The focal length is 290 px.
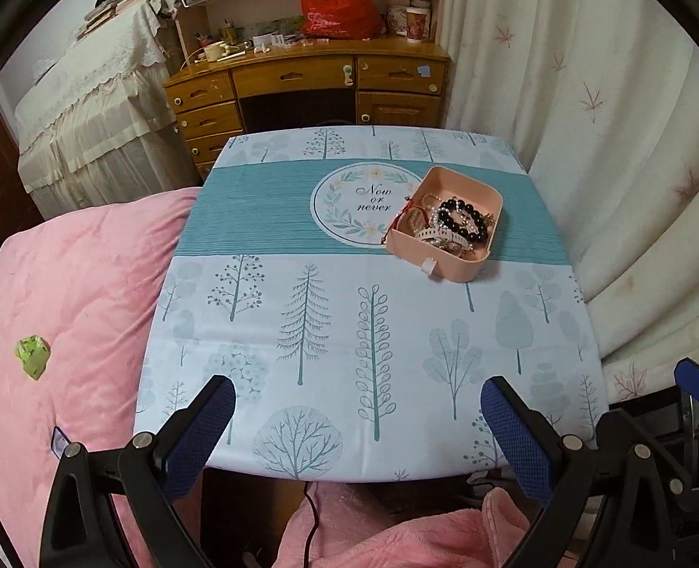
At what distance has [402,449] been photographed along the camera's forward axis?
276mm

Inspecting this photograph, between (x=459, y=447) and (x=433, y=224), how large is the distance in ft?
0.988

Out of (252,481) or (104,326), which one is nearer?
(104,326)

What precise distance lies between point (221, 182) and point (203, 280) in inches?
9.00

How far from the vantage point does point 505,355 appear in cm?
32.4

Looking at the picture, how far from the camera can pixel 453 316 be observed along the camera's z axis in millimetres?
354

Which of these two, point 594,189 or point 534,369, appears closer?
point 534,369

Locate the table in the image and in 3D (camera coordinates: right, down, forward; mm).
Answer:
[308,316], at (-51, 40, 362)

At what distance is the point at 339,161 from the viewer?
1.715 feet

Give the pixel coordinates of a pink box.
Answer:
[471,265]

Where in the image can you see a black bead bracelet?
(466, 216)

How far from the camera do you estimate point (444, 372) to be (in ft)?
1.044

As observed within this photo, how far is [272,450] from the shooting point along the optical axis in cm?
27.9

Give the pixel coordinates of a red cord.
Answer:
(405, 210)

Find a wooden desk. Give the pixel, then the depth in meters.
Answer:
[308, 82], 0.938 meters

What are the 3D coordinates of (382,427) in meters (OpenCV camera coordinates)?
(0.035, 0.155, 0.290)

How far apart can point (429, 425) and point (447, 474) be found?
6.2 centimetres

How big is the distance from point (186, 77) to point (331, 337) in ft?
4.101

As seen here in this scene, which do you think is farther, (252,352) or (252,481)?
(252,481)

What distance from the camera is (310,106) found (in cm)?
133.0

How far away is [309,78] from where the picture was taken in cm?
92.3

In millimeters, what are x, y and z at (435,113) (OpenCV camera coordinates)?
(345, -697, 1016)

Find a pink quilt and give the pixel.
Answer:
(70, 307)
